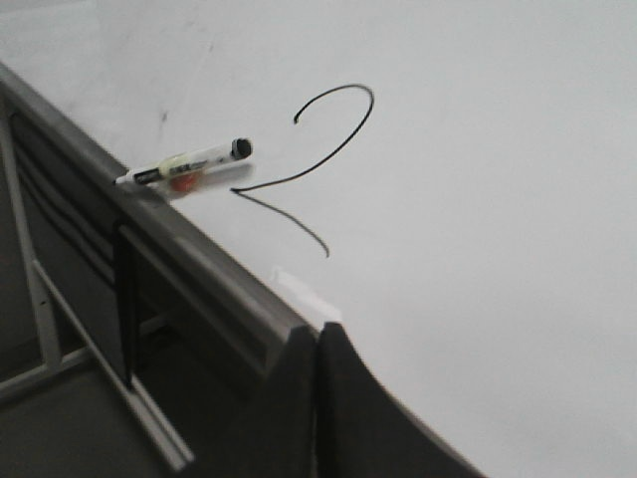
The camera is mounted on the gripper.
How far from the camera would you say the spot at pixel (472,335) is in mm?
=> 250 mm
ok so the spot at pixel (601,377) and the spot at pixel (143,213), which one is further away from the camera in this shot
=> the spot at pixel (143,213)
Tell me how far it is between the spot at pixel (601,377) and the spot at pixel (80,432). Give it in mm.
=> 1186 mm
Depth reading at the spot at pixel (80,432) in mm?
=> 1112 mm
